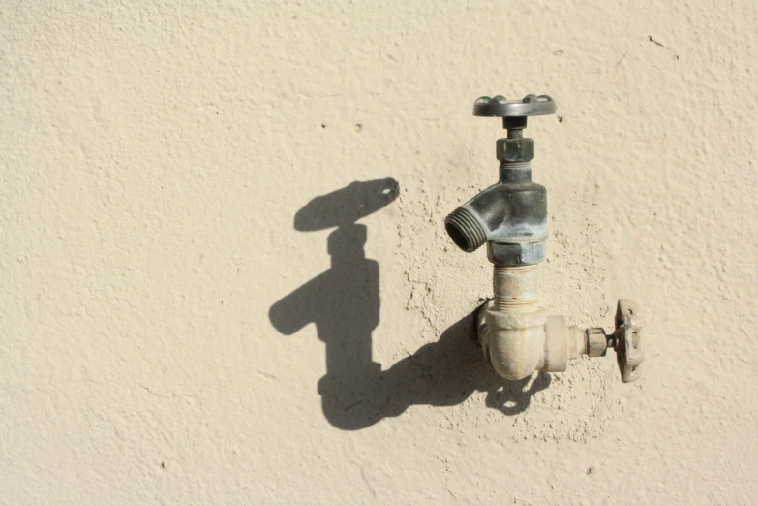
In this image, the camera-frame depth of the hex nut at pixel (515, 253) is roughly 74 cm.
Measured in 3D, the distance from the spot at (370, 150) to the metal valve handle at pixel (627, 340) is 22 cm.
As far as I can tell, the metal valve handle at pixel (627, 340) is 76 cm from the camera.
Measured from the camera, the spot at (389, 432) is 85 cm away.
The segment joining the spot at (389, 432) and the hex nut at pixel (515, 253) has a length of 19 cm.
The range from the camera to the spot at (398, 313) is 83 cm.
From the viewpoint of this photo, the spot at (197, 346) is 84 cm away.
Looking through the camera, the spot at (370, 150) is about 81 cm away.
